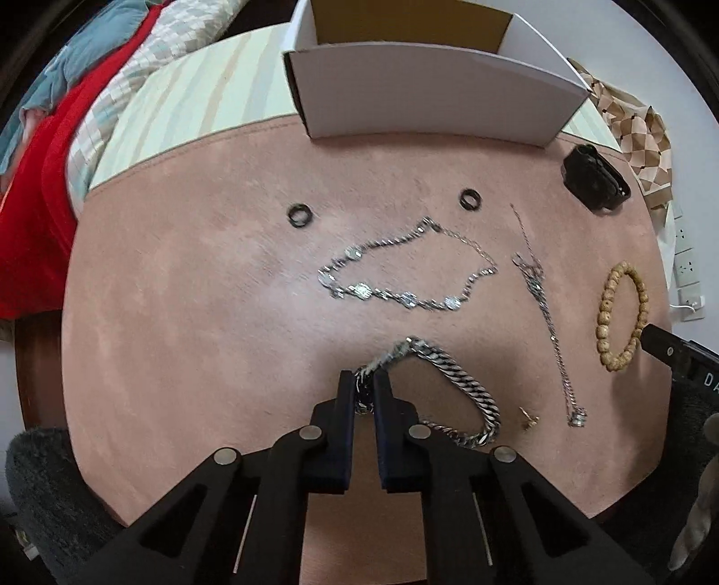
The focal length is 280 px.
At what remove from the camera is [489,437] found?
0.122 metres

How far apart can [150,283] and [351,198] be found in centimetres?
14.1

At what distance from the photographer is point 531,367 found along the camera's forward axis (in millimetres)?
130

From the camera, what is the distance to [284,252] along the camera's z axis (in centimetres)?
14.5

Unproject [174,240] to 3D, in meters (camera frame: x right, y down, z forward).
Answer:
(-0.121, -0.035, 0.149)

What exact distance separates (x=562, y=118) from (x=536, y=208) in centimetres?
7.5

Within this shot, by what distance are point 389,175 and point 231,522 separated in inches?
6.77

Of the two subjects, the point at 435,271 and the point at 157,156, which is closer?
the point at 435,271

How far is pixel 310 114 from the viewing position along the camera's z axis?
13.8cm

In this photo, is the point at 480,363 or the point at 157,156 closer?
the point at 480,363

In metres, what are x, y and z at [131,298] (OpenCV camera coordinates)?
(-0.157, 0.002, 0.142)

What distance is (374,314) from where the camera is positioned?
0.137 meters

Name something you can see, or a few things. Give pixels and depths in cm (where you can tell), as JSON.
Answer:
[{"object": "open white cardboard box", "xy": [432, 103], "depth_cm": 13.3}, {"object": "pink suede-like mat", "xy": [188, 343], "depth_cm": 13.6}, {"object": "heavy silver curb chain", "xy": [478, 392]}, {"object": "striped cloth", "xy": [188, 103], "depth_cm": 17.9}]

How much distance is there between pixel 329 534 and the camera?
11.2 cm

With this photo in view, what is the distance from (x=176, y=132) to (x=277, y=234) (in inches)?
6.21

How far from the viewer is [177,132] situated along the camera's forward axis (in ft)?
0.560

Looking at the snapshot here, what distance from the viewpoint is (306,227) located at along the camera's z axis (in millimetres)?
148

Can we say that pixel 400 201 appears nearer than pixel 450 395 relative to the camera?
No
